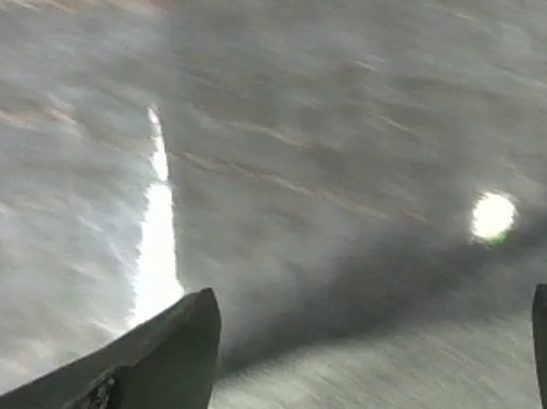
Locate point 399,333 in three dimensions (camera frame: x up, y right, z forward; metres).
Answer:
(-0.035, 0.034, 0.188)

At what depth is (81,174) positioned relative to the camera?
0.178 meters

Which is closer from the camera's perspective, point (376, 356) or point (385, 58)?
point (385, 58)

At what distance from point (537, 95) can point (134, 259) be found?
109mm

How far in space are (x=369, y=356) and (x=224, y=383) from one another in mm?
40

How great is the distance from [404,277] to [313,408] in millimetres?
46

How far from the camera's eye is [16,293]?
0.187 meters

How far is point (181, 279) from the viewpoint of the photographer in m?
0.185

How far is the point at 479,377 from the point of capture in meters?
0.192

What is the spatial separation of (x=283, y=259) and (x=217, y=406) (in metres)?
0.046

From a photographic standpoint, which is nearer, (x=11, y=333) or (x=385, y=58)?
(x=385, y=58)

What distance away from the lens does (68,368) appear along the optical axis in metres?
0.107

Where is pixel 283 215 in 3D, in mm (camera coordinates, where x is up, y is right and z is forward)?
(-3, 3, 179)

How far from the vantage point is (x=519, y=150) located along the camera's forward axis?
0.173m

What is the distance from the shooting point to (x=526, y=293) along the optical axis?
7.25 inches

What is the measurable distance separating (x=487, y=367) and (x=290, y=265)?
6.3 centimetres

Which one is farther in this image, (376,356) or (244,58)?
(376,356)

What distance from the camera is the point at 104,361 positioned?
0.108m

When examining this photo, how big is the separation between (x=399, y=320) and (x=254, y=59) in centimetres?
7.8

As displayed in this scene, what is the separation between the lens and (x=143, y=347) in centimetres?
11.4

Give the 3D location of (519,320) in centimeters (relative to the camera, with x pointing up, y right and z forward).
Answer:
(-3.2, 6.8, 18.6)
